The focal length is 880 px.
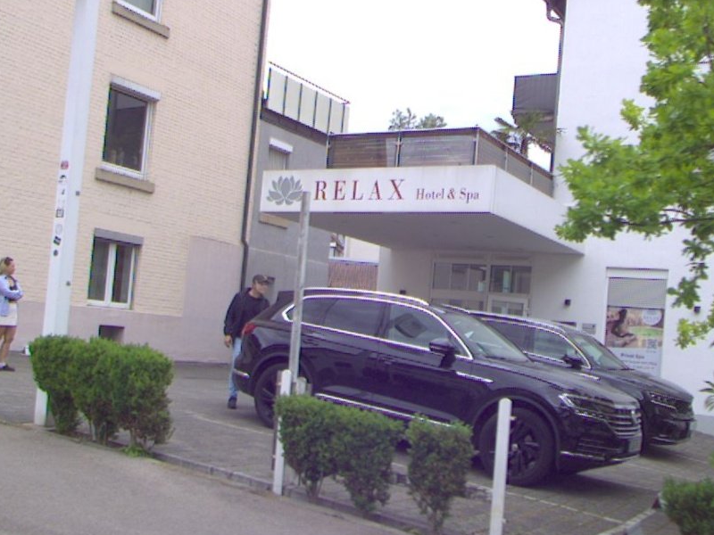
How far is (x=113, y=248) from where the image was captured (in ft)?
60.0

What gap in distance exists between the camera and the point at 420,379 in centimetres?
925

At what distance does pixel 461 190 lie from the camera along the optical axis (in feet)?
48.3

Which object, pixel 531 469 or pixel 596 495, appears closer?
pixel 596 495

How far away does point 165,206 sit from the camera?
1928 centimetres

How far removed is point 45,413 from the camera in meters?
8.15

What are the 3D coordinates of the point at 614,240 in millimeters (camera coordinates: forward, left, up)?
(5164, -1522, 153)

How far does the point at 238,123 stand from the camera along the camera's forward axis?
2125cm

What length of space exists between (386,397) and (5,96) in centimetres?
1006

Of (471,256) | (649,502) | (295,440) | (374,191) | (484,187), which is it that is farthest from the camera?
(471,256)

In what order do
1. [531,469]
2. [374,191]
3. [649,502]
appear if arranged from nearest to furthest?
1. [649,502]
2. [531,469]
3. [374,191]

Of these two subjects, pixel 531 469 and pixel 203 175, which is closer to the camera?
pixel 531 469

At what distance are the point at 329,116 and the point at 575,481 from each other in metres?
16.3

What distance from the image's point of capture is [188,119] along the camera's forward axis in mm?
19776

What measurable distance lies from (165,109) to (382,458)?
47.7 feet

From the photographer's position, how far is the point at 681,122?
5.03 m

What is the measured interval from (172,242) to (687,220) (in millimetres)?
15029

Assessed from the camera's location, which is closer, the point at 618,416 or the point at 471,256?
the point at 618,416

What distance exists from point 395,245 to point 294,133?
15.5 ft

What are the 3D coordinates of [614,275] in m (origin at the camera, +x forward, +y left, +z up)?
(18.30, -5.41, -0.17)

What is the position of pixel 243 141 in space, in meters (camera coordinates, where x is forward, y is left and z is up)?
(21.33, 2.70, 2.89)

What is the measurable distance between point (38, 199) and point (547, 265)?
1039cm

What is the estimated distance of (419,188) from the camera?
15.1 meters
